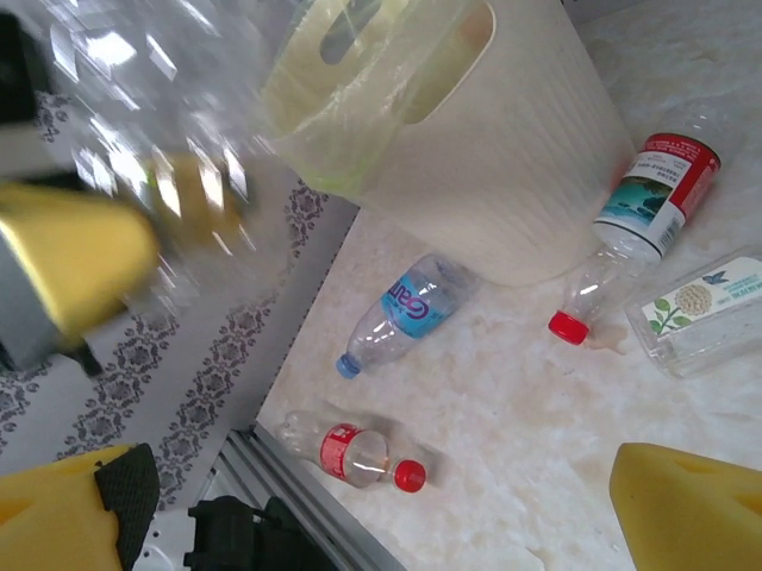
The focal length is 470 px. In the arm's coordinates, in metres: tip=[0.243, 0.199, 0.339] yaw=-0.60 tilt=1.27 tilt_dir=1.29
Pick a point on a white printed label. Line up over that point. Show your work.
White printed label: pixel (729, 286)
Going straight down, the gripper lands: below the image
Gap right in the image ≈ 0.065 m
Gap up in the image ≈ 0.166 m
Image right, in the arm's axes = (cos(yaw), sin(yaw)) = (cos(-0.60), sin(-0.60)) = (0.825, -0.565)
Image up, in the arm's axes = (-sin(yaw), cos(yaw)) = (0.565, 0.825)
Move = gap right × image right + gap up × image up = 0.065 × (0.825, -0.565) + 0.166 × (0.565, 0.825) = (0.147, 0.100) m
Goal = tip + move = (0.243, 0.199) + (0.147, 0.100) = (0.390, 0.299) m
Distance to move = √(0.147² + 0.100²) = 0.178 m
Lined up to begin with (within 0.02 m)? 0.178 ≥ 0.02, so no
